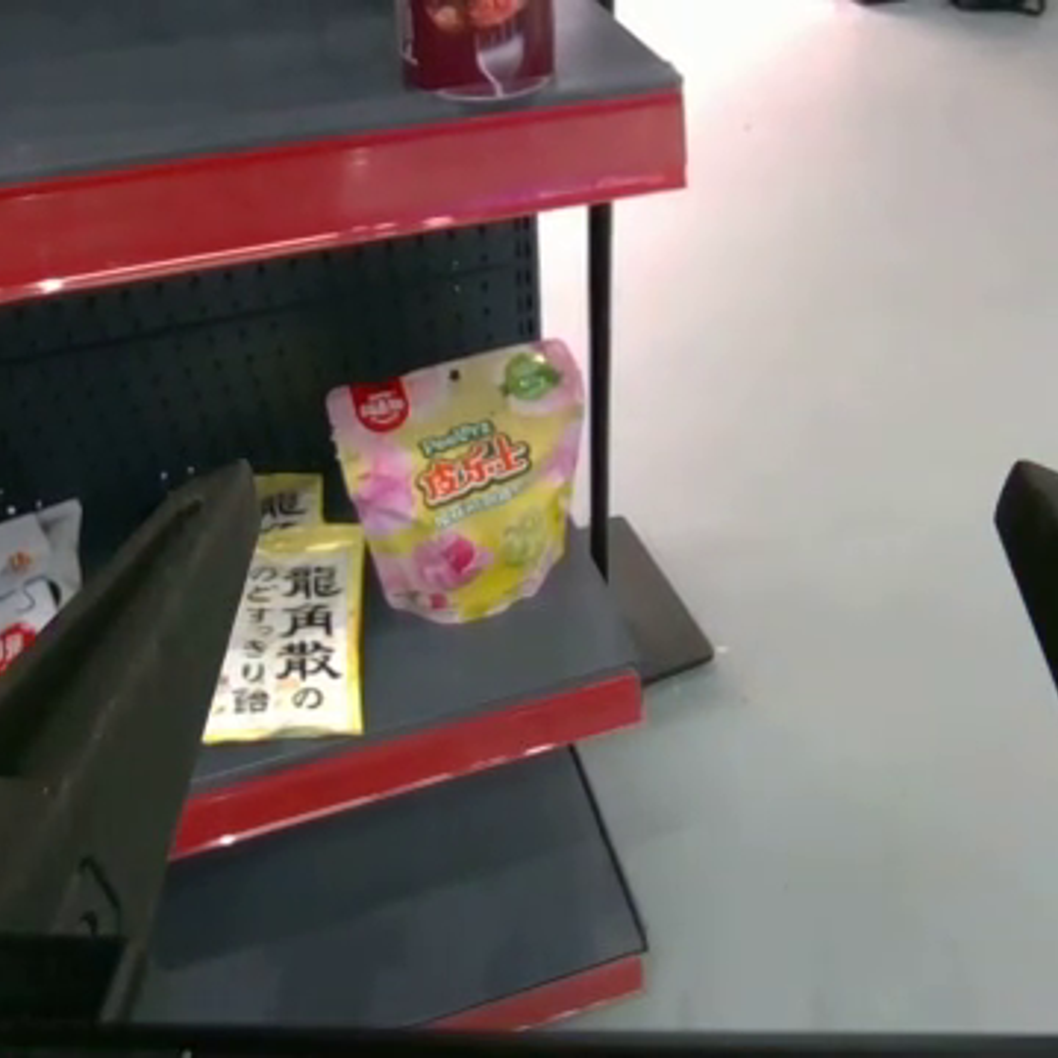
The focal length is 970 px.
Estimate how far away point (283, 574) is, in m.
0.746
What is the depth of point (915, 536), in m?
1.551
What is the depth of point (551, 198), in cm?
41.2
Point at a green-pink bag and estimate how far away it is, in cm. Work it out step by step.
Position in the image: (465, 486)
Opposite edges: (356, 515), (578, 461)
Size in pixels = sqrt((578 - 356)^2 + (515 - 461)^2) = 228 px
Physical size: about 16.5 cm
Distance from the camera = focal length * physical size / size in pixels = 970 * 16.5 / 228 = 70.2 cm
